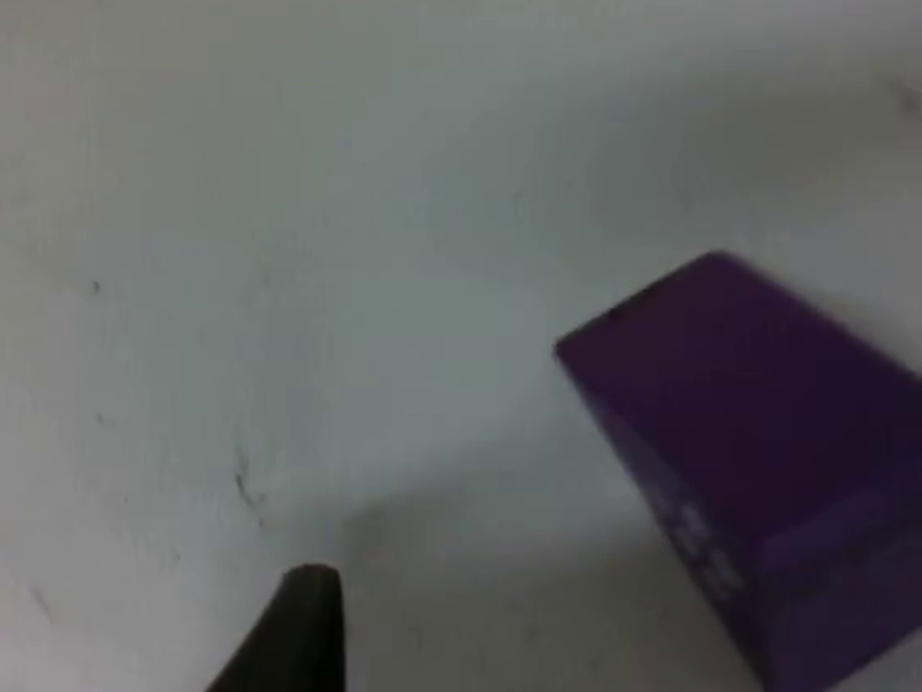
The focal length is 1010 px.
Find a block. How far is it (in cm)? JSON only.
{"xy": [757, 452], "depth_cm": 11.6}
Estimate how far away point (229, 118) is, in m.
0.14
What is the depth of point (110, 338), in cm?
13.1
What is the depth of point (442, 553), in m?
0.13
